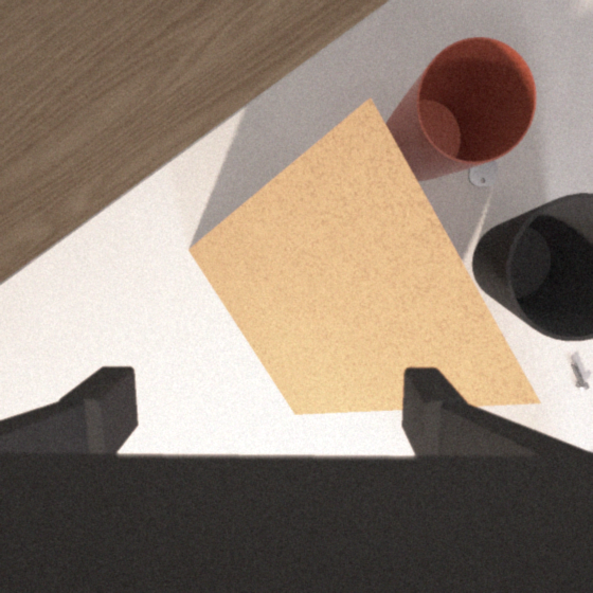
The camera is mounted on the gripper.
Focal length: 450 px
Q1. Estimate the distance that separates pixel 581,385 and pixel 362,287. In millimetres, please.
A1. 240

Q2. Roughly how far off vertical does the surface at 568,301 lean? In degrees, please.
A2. 10

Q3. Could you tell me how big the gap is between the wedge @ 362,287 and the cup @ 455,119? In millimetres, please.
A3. 34

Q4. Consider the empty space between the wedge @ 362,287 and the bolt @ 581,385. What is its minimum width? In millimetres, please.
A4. 115

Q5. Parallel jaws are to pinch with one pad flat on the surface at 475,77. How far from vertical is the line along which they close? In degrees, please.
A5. 88

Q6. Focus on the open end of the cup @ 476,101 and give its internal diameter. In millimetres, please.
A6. 63

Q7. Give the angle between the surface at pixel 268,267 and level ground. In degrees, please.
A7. 50

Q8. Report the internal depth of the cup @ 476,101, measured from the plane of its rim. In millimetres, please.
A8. 95

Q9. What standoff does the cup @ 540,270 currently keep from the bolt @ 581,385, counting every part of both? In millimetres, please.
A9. 63

